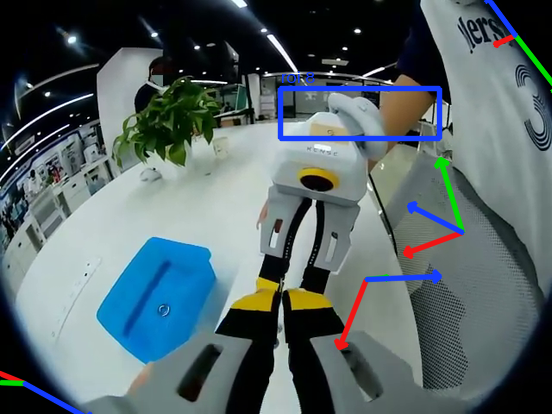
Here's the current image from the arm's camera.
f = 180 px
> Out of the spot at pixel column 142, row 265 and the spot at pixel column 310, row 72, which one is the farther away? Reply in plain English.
That would be the spot at pixel column 310, row 72.
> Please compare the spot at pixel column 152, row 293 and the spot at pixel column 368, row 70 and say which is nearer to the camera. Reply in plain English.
The spot at pixel column 152, row 293 is closer.
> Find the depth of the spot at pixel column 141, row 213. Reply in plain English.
Around 391 mm.
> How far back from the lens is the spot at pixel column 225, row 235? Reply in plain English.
317 mm, roughly.
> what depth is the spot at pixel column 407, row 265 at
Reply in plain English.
Somewhere near 247 mm.
